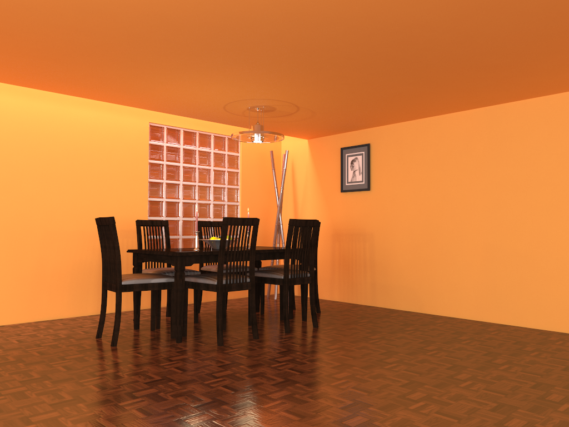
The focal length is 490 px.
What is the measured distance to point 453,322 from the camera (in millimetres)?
3889

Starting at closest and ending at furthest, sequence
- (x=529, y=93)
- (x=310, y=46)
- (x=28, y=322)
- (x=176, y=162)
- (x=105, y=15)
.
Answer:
(x=105, y=15), (x=310, y=46), (x=529, y=93), (x=28, y=322), (x=176, y=162)

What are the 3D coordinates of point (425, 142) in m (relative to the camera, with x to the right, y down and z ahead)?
(1.24, -0.63, 4.34)

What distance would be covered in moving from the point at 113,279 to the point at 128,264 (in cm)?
127

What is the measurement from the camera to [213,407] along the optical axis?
2.00 metres

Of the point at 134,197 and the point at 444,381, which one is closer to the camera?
the point at 444,381

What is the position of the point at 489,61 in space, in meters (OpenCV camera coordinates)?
(1.21, -0.89, 2.91)

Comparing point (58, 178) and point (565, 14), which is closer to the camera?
point (565, 14)

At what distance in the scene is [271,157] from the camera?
17.4ft

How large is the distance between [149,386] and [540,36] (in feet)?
8.48

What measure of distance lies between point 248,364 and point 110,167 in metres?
2.44

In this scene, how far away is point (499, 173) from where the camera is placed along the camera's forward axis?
12.7 feet

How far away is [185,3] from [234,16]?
242 millimetres

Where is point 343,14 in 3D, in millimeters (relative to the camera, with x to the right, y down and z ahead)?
(270, -919, 2273)

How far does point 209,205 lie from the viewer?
5.02m

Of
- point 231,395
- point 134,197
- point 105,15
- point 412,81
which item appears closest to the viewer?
point 231,395

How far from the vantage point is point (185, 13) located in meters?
2.27

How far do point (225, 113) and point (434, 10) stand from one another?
228cm

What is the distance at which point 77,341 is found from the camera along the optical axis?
3181mm

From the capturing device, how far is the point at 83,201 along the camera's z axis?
4.12 metres

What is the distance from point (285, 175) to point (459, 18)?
10.00 ft

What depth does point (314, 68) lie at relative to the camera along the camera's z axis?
3.03 m

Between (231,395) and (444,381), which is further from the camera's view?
(444,381)
